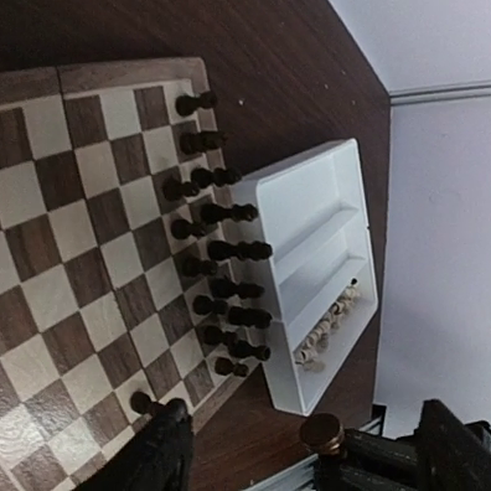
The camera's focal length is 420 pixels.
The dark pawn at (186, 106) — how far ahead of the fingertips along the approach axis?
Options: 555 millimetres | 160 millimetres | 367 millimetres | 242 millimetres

242 millimetres

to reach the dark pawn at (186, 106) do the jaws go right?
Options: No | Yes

No

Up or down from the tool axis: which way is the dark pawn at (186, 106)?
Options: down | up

up

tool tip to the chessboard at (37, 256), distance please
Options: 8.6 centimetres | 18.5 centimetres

18.5 centimetres

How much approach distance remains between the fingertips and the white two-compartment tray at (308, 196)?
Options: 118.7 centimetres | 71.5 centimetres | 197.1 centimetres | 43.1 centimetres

43.1 centimetres

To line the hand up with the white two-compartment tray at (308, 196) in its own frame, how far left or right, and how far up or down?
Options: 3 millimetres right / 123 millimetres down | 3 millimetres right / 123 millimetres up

3 millimetres right / 123 millimetres down

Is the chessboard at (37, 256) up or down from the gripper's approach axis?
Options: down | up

down

